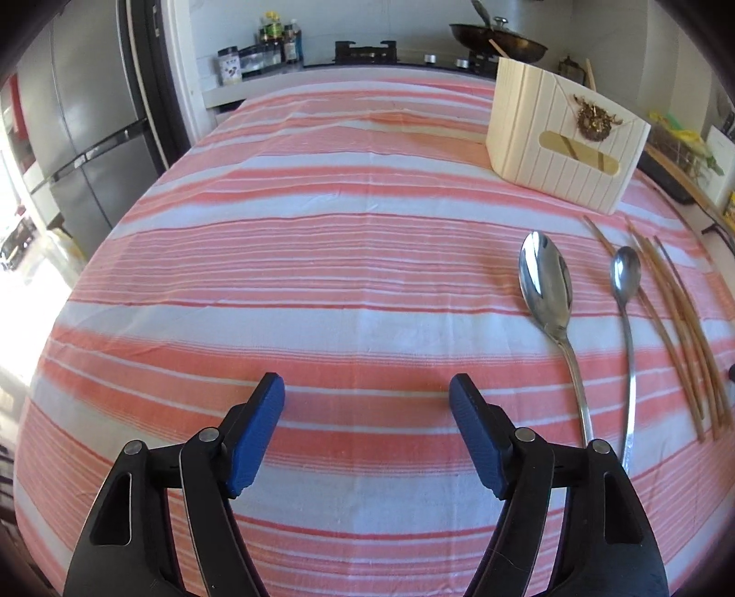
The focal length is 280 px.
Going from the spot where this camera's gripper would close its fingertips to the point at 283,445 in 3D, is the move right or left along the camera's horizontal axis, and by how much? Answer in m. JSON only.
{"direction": "left", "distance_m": 0.034}

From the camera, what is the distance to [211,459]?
2.40 inches

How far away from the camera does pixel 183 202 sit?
223 millimetres

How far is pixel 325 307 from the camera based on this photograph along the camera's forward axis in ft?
0.483

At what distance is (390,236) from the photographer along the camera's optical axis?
0.590 feet

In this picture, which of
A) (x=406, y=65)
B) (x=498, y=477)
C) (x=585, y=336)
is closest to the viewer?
(x=498, y=477)

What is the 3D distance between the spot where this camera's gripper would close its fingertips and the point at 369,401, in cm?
1.6

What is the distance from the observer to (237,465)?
2.49 inches

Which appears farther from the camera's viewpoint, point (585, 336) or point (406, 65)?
point (406, 65)

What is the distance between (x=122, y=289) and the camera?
0.521 feet

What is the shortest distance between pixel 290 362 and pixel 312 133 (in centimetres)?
29.4

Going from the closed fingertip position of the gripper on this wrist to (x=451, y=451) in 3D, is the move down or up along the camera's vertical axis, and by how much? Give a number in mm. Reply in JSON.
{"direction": "down", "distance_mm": 26}

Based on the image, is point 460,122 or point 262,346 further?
point 460,122

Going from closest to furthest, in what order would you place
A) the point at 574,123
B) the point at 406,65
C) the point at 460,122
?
the point at 574,123 → the point at 460,122 → the point at 406,65

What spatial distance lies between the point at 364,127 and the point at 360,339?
0.292 m

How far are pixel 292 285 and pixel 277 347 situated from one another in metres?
0.039

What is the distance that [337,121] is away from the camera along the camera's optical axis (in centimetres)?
33.0

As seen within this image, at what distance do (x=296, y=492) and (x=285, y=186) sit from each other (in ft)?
0.729

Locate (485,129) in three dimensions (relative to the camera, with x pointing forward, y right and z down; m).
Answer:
(0.330, 0.176, -0.255)

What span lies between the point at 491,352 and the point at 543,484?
0.278 feet

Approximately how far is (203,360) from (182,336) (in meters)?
0.024

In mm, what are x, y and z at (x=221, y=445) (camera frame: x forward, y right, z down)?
(67, -42, 41)

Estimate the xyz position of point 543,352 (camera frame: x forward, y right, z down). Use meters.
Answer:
(0.128, 0.094, 0.026)

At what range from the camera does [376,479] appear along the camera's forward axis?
0.316ft

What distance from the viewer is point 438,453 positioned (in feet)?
0.334

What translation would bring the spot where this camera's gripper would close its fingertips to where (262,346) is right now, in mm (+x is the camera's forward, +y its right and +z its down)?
(2, -50, -14)

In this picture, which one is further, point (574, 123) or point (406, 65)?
point (406, 65)
